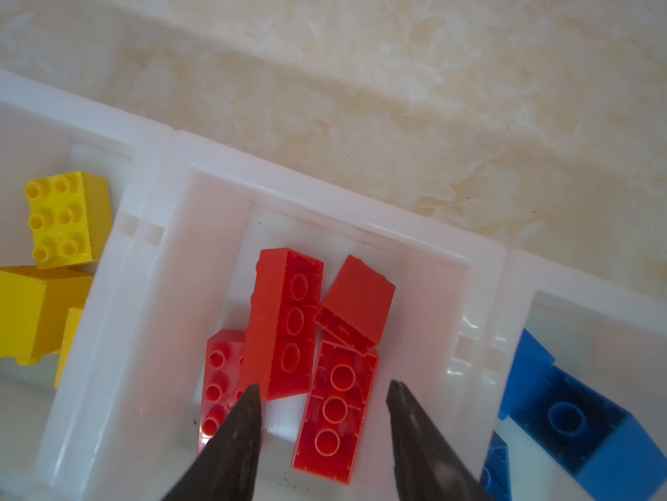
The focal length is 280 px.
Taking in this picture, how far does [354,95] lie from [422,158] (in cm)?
5.6

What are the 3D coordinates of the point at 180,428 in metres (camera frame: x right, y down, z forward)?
(-0.091, 0.098, 0.166)

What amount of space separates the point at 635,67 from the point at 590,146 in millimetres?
55

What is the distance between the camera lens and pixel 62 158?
0.547 feet

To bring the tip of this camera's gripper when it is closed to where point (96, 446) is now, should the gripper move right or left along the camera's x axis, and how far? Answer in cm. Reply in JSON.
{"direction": "left", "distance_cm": 7.5}

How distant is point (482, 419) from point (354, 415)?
0.072 m

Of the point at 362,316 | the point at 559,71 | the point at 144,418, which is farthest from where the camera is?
the point at 559,71

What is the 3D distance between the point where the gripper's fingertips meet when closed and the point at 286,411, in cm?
9.2

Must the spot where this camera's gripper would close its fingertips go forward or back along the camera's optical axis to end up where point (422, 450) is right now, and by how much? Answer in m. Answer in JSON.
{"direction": "back", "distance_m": 0.028}

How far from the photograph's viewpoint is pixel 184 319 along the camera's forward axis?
0.124 metres

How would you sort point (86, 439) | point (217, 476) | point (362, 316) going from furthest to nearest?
1. point (362, 316)
2. point (86, 439)
3. point (217, 476)

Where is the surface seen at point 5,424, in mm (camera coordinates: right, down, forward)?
(-174, 86, 145)

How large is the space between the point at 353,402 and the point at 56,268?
0.182 metres

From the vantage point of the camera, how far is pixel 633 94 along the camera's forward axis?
7.02 inches

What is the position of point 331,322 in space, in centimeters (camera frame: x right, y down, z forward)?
(-0.1, 3.5, 15.1)

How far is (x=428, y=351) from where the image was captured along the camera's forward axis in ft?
0.354

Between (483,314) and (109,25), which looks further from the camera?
(109,25)

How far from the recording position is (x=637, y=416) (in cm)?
14.6

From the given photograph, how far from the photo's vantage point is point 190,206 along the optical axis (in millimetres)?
98

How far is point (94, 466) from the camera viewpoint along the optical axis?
9.4 centimetres

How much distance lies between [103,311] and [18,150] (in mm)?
125

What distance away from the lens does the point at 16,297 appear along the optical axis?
13.7 centimetres

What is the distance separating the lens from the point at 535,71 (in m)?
0.177

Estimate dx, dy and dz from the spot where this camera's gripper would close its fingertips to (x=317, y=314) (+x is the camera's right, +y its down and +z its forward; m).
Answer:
(-0.004, -0.016, 0.052)

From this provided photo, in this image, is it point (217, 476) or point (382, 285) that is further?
point (382, 285)

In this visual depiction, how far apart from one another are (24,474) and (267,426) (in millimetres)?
113

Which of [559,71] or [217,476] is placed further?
[559,71]
